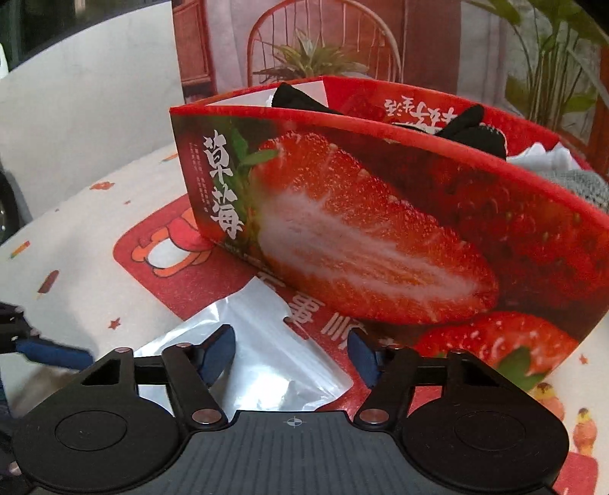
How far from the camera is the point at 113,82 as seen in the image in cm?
80.1

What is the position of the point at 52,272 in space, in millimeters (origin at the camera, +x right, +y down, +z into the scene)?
(-286, 7, 249)

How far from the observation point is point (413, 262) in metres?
0.131

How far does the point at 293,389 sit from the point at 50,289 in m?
0.281

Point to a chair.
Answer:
(324,42)

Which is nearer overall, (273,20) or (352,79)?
(352,79)

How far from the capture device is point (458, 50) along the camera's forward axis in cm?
33.8

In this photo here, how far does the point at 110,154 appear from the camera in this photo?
982 mm

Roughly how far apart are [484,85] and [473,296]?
49.0cm

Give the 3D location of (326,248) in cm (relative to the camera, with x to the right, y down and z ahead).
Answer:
(1.9, -1.0, 16.6)

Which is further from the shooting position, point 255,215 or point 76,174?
point 76,174

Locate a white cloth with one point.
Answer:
[544,156]

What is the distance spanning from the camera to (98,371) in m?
0.068

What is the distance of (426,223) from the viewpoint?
0.115 meters

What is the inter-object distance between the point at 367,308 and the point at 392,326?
20 mm

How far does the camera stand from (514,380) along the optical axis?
0.401 ft

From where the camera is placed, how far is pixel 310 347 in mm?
166

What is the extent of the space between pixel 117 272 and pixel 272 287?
0.159 meters

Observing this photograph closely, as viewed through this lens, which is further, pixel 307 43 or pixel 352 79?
pixel 307 43
